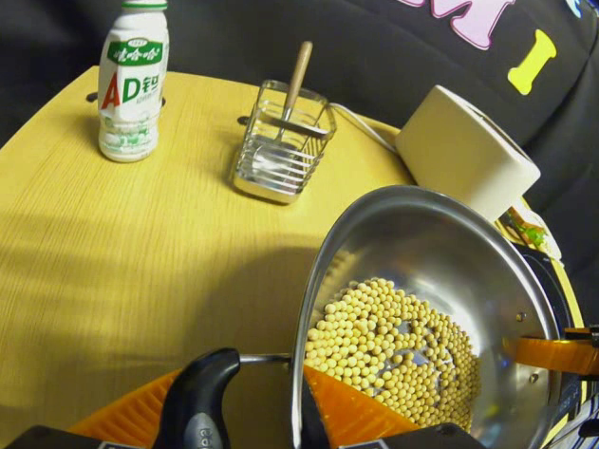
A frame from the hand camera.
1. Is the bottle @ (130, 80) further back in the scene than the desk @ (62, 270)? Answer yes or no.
Yes
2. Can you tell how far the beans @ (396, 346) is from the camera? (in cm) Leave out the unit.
20.2
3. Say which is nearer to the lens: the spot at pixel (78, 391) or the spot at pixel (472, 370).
spot at pixel (78, 391)
